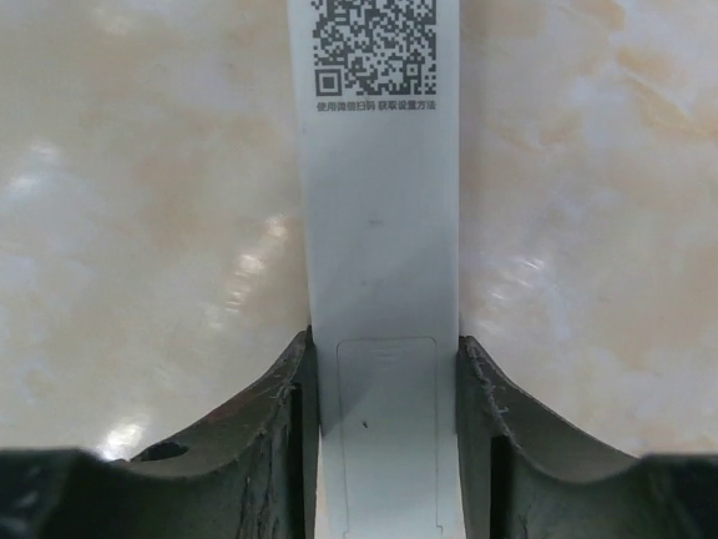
1. From the camera, how far is pixel (430, 483)?
a: 21.1 in b: 5.6 in c: 10.9 in d: 40.8 in
b: 5.6 in
2. Which is farther out, pixel (486, 396) or pixel (218, 212)?
a: pixel (218, 212) b: pixel (486, 396)
a: pixel (218, 212)
3. Depth reading at pixel (57, 327)?
a: 6.1 in b: 3.2 in
a: 6.1 in
4. Check if pixel (414, 383) is closer to camera than pixel (208, 422).
a: Yes b: No
b: No
5. Estimate how far from the lens pixel (345, 507) is.
a: 8.6 in b: 5.7 in
b: 5.7 in
6. How far does pixel (430, 483) sit from pixel (414, 383)?
a: 0.8 in b: 0.5 in c: 1.2 in d: 0.3 in
c: 1.2 in
